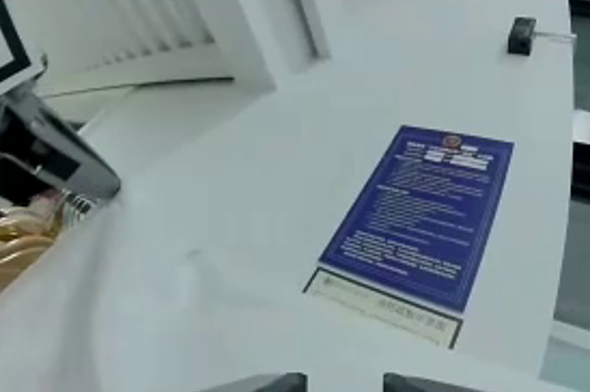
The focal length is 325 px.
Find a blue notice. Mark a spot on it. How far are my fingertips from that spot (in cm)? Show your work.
Where the fingertips would meet: at (318, 368), depth ≈ 10.7 cm
Blue notice: at (416, 212), depth ≈ 67.5 cm
Forward = object depth − fingertip depth = 67.5 − 10.7 = 56.8 cm
Right of the fingertips ≈ 16.9 cm
Down from the fingertips ≈ -5.8 cm
Total distance = √(forward² + right² + down²) = √(56.8² + 16.9² + (-5.8)²) = 59.5 cm
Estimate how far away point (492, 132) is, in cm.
77.7
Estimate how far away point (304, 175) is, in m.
0.85
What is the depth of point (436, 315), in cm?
53.1
